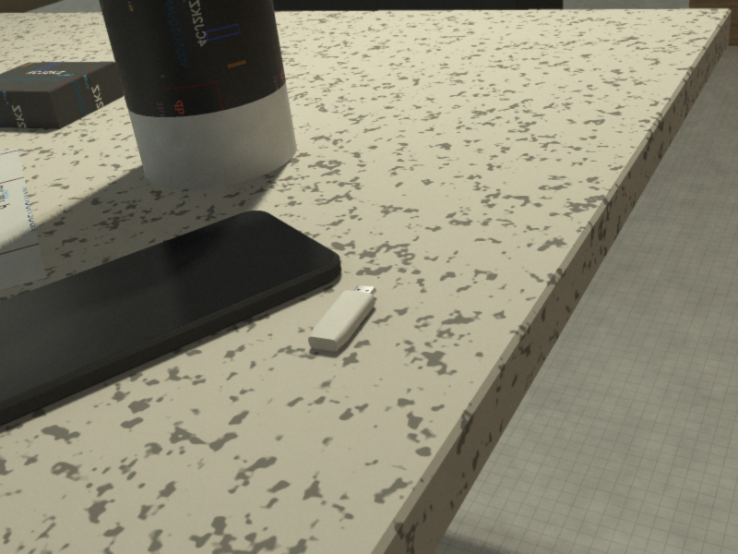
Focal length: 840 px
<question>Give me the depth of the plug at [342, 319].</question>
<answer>0.303 meters</answer>
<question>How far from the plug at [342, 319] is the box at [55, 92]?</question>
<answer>0.358 meters</answer>
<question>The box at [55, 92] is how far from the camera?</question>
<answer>0.564 meters</answer>
